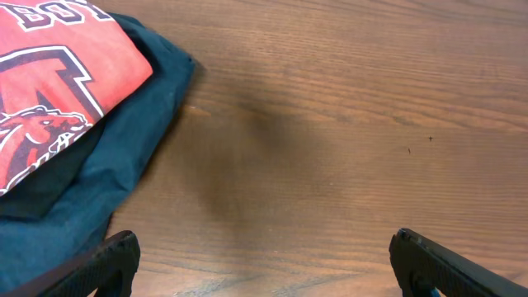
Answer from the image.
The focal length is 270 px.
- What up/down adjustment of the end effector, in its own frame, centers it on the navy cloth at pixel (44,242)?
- Down by 8.8 cm
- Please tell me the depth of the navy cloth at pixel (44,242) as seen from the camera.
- 21.1 cm
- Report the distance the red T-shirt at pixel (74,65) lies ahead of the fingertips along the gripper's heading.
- 13.0 cm
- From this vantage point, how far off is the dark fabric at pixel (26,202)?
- 20.9 cm
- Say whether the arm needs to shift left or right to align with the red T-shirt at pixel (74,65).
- Left
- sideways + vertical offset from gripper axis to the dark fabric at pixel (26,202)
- Left by 18.8 cm; down by 5.8 cm
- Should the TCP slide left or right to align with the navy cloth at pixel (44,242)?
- Left
